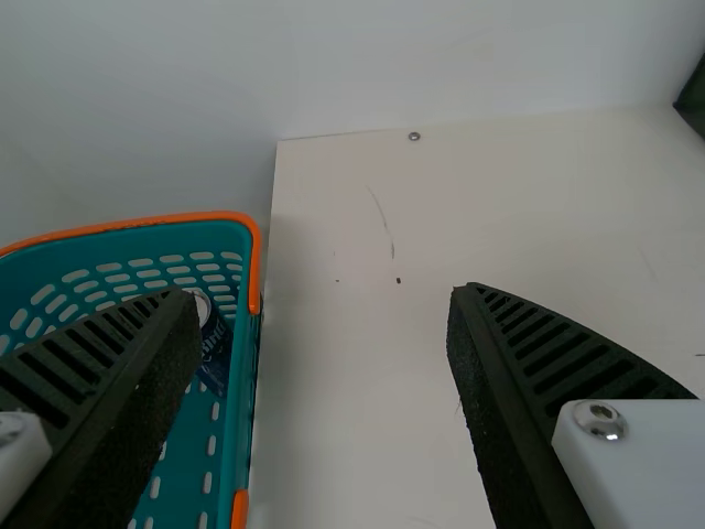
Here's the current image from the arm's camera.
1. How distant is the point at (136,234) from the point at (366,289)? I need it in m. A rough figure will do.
About 0.24 meters apart.
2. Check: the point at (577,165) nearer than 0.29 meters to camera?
nope
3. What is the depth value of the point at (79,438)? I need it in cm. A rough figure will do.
About 7 centimeters from the camera.
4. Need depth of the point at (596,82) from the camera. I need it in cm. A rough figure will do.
Approximately 49 centimeters.
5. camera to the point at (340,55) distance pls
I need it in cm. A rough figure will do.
I'd say 46 centimeters.
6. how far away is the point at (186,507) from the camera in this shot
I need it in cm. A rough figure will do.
Approximately 44 centimeters.
